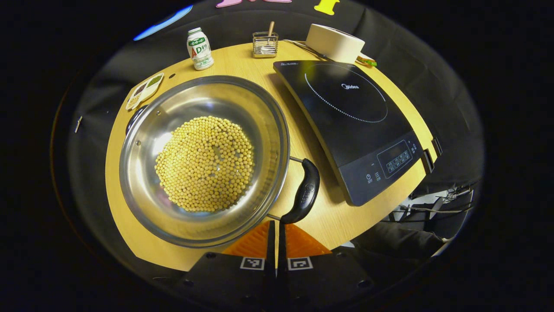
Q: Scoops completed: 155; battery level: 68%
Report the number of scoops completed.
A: 155 scoops
Q: What is the depth value of the spot at (357, 213)?
A: 20.4 centimetres
Q: What's the as-the-crow-flies distance from the wide steel pot located at (203, 160) to the black induction cooktop located at (355, 125)?
A: 25.6 centimetres
Q: Checking: how far is the black induction cooktop located at (355, 125) from my camera right now?
A: 19.4 centimetres
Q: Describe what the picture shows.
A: A wide metal pan holding many small yellowish round pieces sits on a wooden table beside a black cooktop, with a white bottle and a few other items behind them.
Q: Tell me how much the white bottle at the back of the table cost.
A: Can't tell from the photo
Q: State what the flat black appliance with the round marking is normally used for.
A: Heating pots and pans
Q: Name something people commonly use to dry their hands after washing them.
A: A towel
